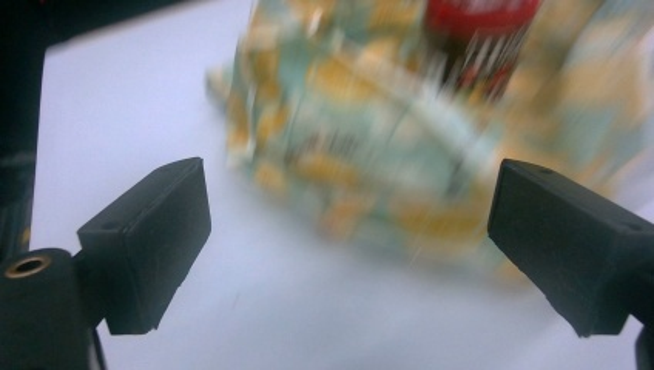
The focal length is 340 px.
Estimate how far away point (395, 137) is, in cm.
15.9
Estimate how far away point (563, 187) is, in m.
0.080
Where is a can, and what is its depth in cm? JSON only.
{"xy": [483, 39], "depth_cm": 19.8}
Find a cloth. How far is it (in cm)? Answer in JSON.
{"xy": [401, 154], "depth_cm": 15.8}
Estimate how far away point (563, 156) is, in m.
0.172
